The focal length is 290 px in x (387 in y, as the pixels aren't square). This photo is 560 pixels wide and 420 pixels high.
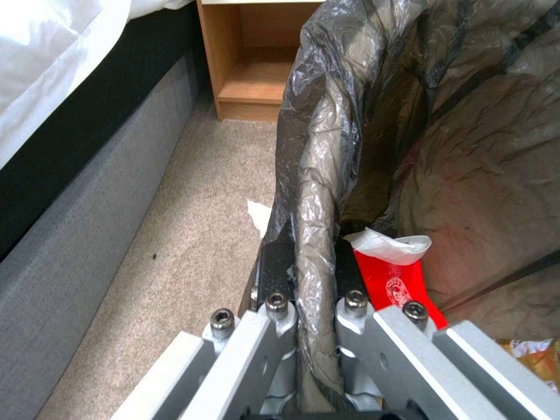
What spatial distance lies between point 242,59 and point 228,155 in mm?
377

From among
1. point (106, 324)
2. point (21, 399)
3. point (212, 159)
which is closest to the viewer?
point (21, 399)

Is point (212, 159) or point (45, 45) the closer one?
point (45, 45)

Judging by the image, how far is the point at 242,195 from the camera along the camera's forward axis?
778mm

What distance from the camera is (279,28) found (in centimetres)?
111.2

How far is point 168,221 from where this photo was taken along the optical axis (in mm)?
743

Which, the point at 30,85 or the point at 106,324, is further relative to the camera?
the point at 106,324

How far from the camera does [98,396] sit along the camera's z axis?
52.3 cm

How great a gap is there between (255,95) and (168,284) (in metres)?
0.54

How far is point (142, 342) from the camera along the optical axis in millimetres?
573

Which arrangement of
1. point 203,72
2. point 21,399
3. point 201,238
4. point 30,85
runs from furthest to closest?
point 203,72 > point 201,238 > point 21,399 > point 30,85

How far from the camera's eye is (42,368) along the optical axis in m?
0.50

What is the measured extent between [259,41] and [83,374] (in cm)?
100.8

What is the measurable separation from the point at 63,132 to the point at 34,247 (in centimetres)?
15.5

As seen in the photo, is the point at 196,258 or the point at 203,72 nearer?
the point at 196,258

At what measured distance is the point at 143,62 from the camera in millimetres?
687

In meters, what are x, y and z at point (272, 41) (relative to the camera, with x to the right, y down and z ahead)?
(-0.030, -0.509, 1.142)

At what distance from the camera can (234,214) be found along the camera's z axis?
29.22 inches

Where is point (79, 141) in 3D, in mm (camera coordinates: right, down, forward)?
(-377, -98, 533)

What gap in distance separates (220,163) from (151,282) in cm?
33.3

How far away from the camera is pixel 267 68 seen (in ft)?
3.42

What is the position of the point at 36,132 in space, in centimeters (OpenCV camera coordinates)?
(-38.7, -9.4, 45.1)

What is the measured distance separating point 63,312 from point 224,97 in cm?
64.1
